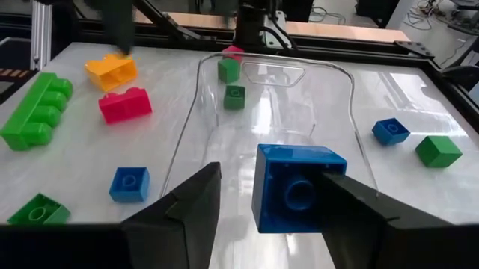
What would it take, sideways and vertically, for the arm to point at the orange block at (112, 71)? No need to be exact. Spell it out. Twenty-two centimetres to the left and two centimetres up.
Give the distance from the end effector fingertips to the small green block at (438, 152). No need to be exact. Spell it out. Thirty-one centimetres.
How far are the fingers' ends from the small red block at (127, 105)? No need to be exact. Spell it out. Twenty-nine centimetres.
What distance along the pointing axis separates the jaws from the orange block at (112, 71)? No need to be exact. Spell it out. Thirty centimetres.
